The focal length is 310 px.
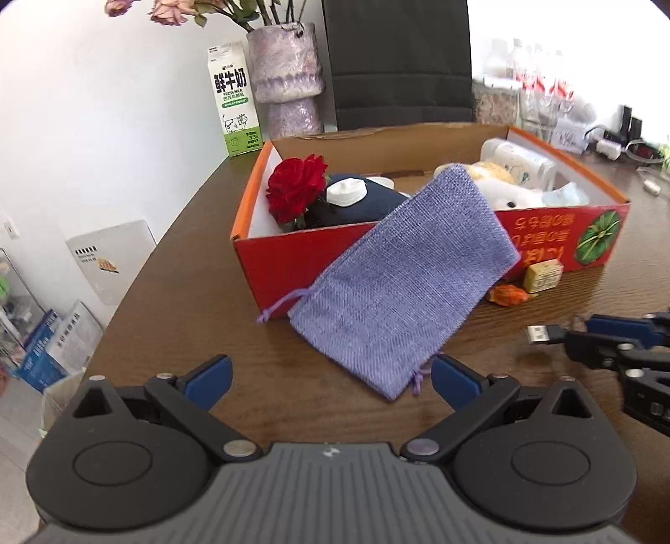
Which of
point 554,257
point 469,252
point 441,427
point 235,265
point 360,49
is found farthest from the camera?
point 360,49

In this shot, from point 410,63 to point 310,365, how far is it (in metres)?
0.521

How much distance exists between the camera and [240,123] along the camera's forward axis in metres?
0.533

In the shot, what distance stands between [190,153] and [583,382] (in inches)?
32.19

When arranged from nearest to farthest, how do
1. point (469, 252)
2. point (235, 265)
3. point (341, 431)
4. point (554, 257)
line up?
point (341, 431) → point (469, 252) → point (554, 257) → point (235, 265)

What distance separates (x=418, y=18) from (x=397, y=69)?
0.368 ft

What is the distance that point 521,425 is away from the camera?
0.060 m

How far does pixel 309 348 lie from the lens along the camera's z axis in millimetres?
204

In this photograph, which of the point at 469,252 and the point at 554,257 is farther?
the point at 554,257

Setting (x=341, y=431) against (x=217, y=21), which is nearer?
(x=341, y=431)

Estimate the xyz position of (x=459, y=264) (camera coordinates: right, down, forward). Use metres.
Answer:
(0.080, -0.010, 0.186)

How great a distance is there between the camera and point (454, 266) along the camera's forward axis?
186mm

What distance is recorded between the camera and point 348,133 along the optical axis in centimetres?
35.1

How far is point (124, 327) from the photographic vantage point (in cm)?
24.0

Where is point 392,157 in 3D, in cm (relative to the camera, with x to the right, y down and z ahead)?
(7.7, -15.7, 37.5)

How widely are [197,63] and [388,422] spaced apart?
738 mm

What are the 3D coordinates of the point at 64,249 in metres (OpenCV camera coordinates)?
(-1.009, -0.114, 0.851)

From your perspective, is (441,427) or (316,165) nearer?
(441,427)

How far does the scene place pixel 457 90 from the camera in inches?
18.07

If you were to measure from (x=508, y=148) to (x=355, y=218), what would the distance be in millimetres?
216

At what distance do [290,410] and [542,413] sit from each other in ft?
0.463

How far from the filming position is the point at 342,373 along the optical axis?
18.7 centimetres

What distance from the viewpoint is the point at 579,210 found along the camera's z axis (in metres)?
0.175
